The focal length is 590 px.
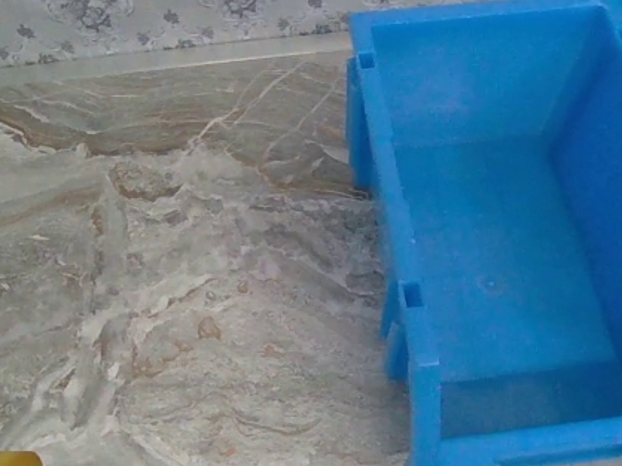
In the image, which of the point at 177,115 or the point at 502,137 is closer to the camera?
the point at 502,137

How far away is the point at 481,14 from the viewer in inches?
12.82

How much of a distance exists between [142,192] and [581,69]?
11.67 inches

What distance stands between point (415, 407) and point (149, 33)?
14.94 inches

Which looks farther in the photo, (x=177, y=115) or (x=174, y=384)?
(x=177, y=115)

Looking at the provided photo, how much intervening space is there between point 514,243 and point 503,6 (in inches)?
5.67

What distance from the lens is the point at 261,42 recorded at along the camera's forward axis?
0.489 m

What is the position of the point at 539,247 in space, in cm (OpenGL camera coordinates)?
(14.9, -1.0, -37.6)

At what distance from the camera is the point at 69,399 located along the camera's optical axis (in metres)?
0.341

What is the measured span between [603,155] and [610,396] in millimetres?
141

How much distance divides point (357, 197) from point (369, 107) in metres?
0.111

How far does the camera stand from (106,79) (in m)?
0.467

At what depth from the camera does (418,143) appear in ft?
1.353

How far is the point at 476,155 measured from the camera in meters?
0.412

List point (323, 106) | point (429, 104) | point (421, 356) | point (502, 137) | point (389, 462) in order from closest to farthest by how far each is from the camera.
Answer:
point (421, 356)
point (389, 462)
point (429, 104)
point (502, 137)
point (323, 106)

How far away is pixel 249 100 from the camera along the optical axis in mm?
450

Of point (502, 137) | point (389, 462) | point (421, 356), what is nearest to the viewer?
point (421, 356)

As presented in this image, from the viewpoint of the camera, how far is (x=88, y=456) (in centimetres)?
32.5

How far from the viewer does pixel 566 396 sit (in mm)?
327

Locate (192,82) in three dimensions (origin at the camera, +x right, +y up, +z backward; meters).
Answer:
(-0.091, 0.116, -0.461)

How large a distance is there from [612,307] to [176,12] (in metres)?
0.383

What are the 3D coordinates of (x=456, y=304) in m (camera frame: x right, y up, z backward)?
(0.090, -0.044, -0.359)

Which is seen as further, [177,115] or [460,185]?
[177,115]
